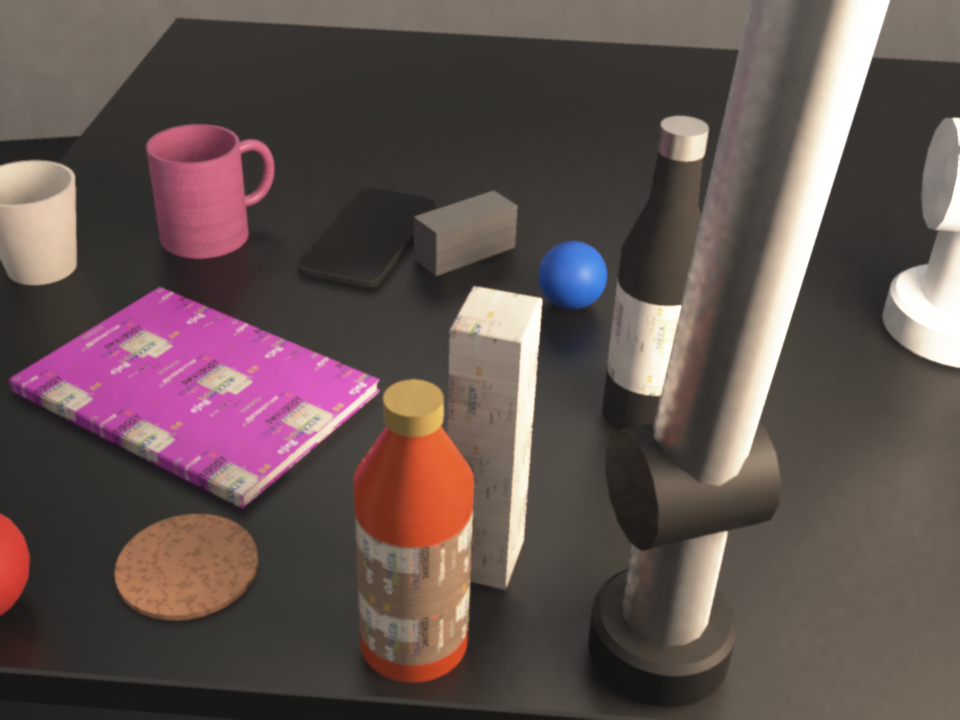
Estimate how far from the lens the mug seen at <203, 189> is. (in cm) Relative to the camera, the mug seen at <203, 189> sits at a depth of 97.9cm.
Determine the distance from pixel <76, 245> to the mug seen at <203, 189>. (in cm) distance from pixel <76, 245> to the mug seen at <203, 189> is roughly 14.1cm
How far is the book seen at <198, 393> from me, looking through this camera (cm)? The book seen at <198, 393> is at a depth of 84.4cm.
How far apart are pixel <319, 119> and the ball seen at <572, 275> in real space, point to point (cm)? Taking depth into account, pixel <319, 119> and the ball seen at <572, 275> are 45.5cm apart.
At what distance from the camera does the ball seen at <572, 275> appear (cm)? In this image, the depth of the ball seen at <572, 275> is roughly 93.2cm.
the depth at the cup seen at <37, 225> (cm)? The estimated depth of the cup seen at <37, 225> from the camera is 93.5cm.
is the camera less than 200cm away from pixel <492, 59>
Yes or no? Yes
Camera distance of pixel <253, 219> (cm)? The scene depth at pixel <253, 219> is 107.6cm.
